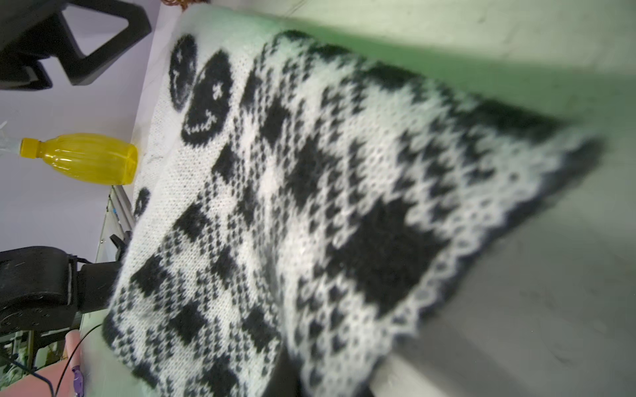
In the real scene, the point at (300, 127) and the point at (268, 166) are separated by 31 millimetres, point to point.
Depth-wise, of the point at (268, 166) and the point at (234, 95), the nearer is the point at (268, 166).
With the point at (452, 26) set to zero depth, the point at (356, 23) sits at 30 millimetres.
The distance from the camera to the point at (201, 169) comes out to 166 millimetres.
